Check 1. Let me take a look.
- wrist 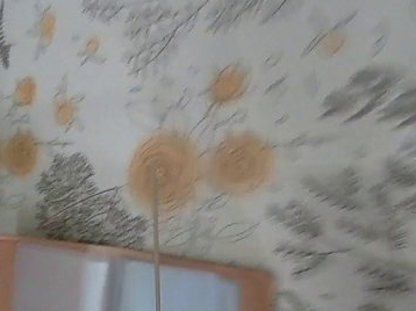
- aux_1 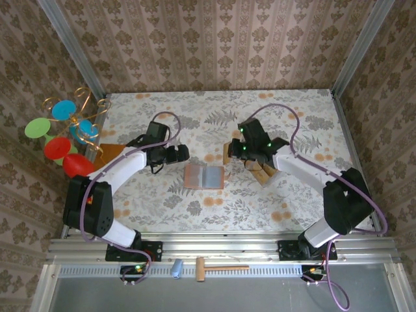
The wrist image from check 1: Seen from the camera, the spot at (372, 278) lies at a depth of 7.2 inches.
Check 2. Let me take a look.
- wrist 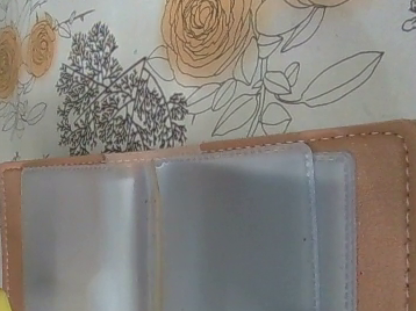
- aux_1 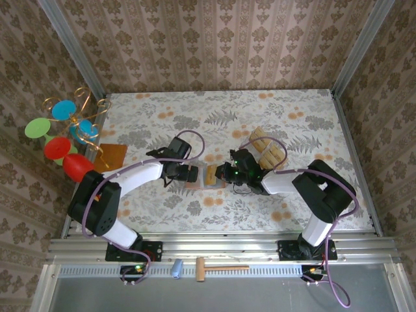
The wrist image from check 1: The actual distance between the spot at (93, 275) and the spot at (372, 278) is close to 5.6 inches.
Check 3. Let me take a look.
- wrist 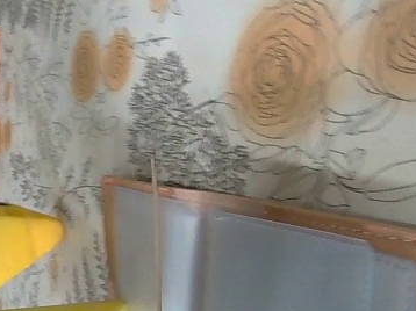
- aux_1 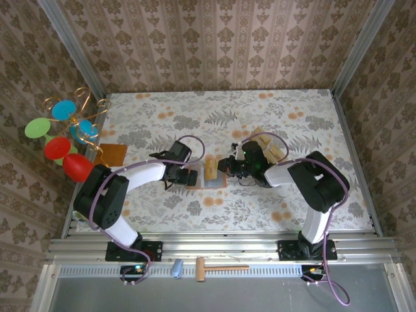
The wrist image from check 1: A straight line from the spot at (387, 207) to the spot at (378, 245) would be 0.6 inches long.
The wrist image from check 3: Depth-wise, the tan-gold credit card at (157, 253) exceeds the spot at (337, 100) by 1.5 inches.
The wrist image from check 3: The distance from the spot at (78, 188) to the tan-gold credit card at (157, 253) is 4.4 inches.
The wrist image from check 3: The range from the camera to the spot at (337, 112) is 4.7 inches.
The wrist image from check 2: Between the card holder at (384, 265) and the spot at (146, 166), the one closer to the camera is the card holder at (384, 265).
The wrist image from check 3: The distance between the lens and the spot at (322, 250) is 4.7 inches.
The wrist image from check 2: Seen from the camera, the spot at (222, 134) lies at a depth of 5.3 inches.
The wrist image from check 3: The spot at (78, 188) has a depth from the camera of 10.0 inches.
